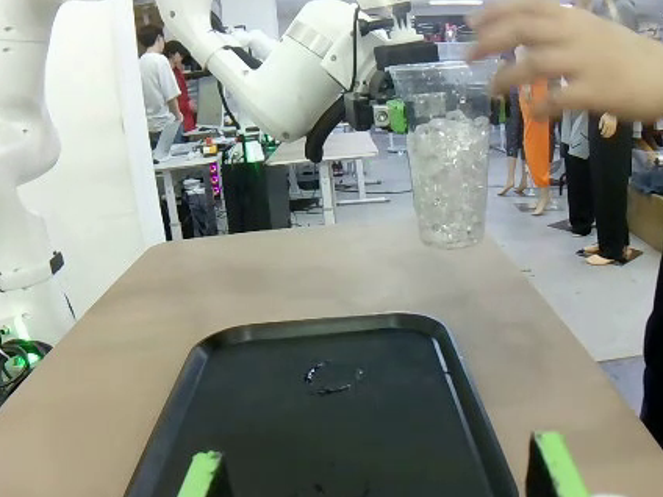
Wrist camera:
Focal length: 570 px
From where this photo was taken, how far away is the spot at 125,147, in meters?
Maybe 1.889 m.
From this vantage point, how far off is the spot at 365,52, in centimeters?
I'd estimate 52.1 cm.
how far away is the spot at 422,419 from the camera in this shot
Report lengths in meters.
Looks like 0.410 m.
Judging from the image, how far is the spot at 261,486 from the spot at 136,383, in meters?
0.213 m or so.
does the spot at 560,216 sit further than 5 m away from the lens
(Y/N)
N
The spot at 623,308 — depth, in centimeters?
Around 259.4 cm.
